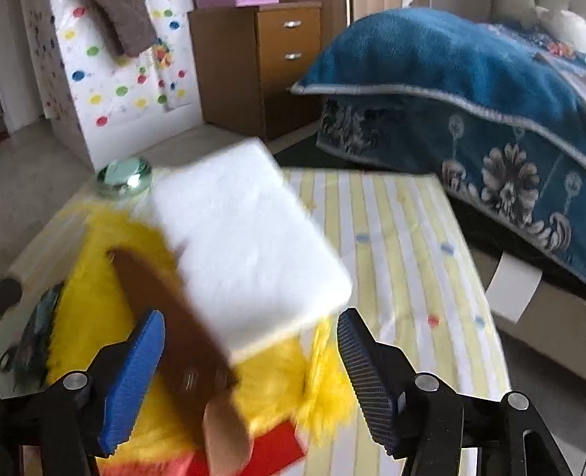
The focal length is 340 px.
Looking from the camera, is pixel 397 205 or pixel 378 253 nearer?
pixel 378 253

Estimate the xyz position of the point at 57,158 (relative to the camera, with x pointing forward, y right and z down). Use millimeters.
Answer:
(1431, -1226, -421)

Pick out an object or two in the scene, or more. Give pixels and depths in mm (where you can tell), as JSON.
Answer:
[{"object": "white foam block", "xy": [245, 241], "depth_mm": 147}, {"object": "yellow foam net", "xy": [109, 276]}]

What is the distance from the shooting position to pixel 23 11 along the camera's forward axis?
103.1 centimetres

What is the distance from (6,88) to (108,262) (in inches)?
113.35

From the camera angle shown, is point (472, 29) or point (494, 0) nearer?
point (472, 29)

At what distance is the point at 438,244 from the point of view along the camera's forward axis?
0.940 feet

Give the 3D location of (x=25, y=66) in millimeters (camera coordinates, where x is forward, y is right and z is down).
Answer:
(1766, -2049, -1368)

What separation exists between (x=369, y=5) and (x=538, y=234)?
137.7 cm

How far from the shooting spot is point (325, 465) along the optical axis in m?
0.149

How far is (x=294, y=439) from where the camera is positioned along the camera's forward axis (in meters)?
0.156

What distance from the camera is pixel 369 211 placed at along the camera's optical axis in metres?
0.321

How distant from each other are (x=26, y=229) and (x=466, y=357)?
4.493 ft

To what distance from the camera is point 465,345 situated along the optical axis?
0.206 m

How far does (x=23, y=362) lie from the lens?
160 millimetres

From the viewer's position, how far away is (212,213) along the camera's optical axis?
0.154 m

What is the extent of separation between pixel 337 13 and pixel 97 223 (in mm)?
1408
